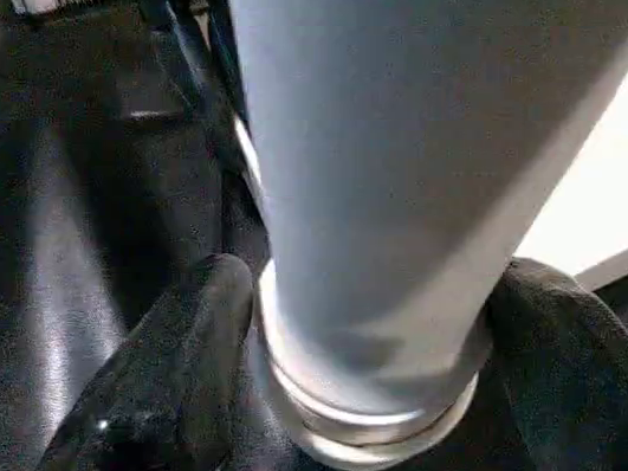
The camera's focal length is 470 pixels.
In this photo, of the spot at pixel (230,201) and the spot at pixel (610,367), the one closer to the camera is the spot at pixel (610,367).
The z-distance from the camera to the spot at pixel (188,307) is 73 mm.
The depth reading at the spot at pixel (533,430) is 72 mm.
